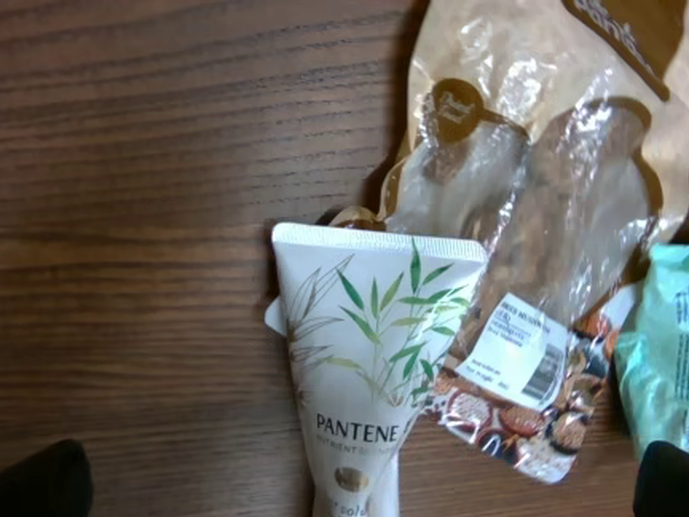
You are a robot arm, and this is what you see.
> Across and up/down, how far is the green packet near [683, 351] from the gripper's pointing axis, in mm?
right by 153 millimetres, then down by 60 millimetres
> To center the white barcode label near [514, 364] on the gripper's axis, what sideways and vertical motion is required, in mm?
right by 68 millimetres, then down by 54 millimetres
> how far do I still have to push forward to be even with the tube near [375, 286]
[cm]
10 centimetres
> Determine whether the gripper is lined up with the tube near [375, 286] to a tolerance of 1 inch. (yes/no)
yes
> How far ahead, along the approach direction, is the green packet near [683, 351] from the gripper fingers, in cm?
13 centimetres
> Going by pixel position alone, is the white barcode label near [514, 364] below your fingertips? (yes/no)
no
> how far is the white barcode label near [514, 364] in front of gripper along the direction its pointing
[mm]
112 millimetres
